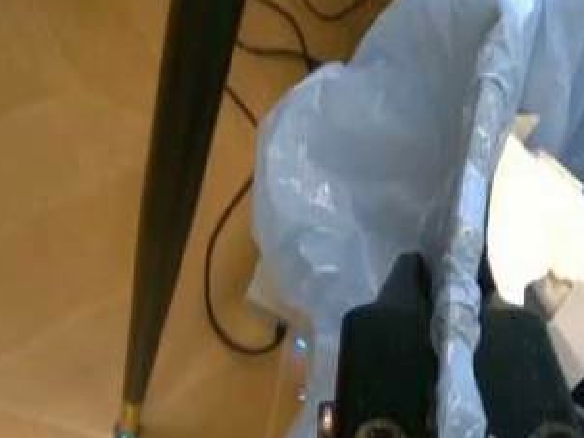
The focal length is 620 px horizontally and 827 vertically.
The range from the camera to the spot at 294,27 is 1.208 m.
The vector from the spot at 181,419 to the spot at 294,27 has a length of 0.602 m.
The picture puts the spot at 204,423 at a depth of 0.873 m.
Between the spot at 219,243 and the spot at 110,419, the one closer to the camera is the spot at 110,419.
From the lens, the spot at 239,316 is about 0.947 m away.
